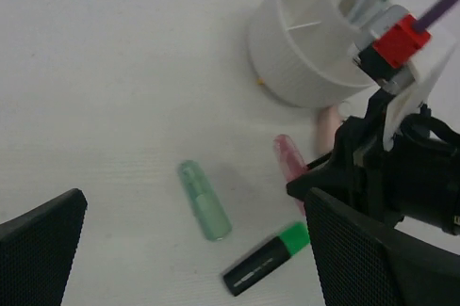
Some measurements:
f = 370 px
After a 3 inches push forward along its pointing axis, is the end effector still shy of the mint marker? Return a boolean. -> True
